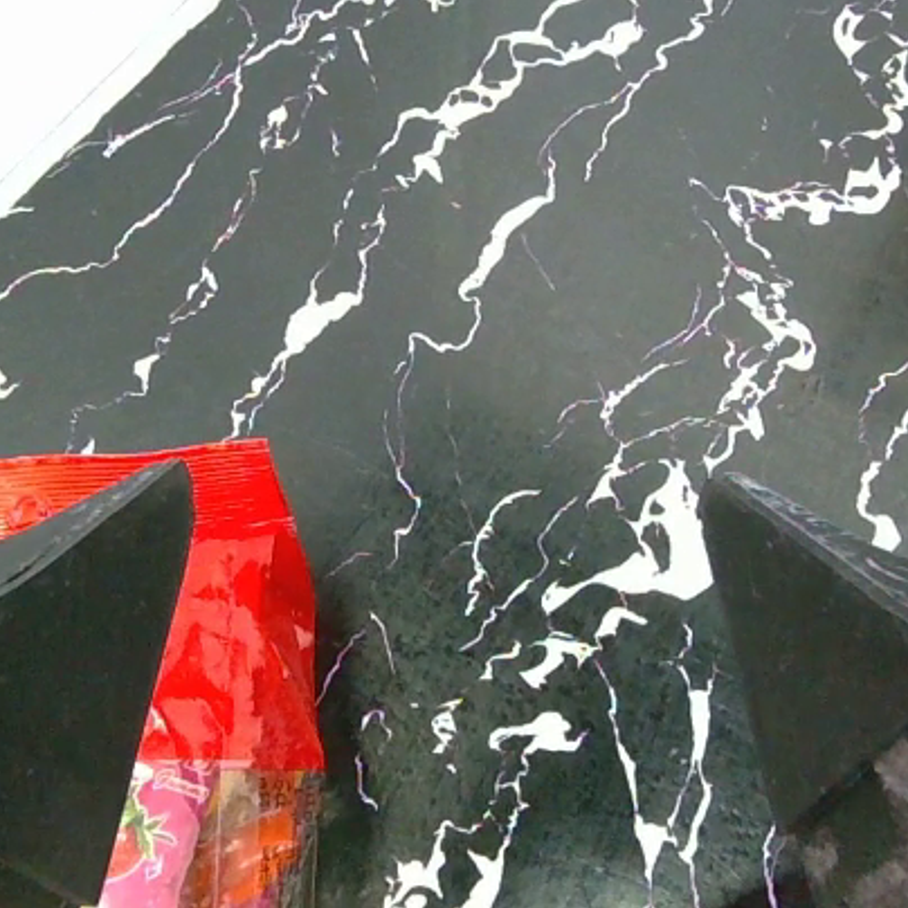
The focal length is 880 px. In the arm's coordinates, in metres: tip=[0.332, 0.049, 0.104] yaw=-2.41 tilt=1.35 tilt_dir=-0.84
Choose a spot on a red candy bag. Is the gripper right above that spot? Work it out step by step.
Red candy bag: pixel (216, 828)
Spot straight below the gripper: (443, 620)
Error right in the image ≈ -0.040 m
Error up in the image ≈ -0.051 m
Image right, in the arm's axes = (cos(yaw), sin(yaw)) = (cos(-2.41), sin(-2.41)) = (-0.744, -0.668)
Image up, in the arm's axes = (-sin(yaw), cos(yaw)) = (0.668, -0.744)
Move = error right · image right + error up · image up = -0.040 · (-0.744, -0.668) + (-0.051) · (0.668, -0.744) = (-0.004, 0.065) m
Target = tip + move = (0.332, 0.049) + (-0.004, 0.065) = (0.328, 0.114) m
Distance to move = √((-0.004)² + 0.065²) = 0.065 m
Lined up (within 0.02 m)? 0.065 ≥ 0.02, so no
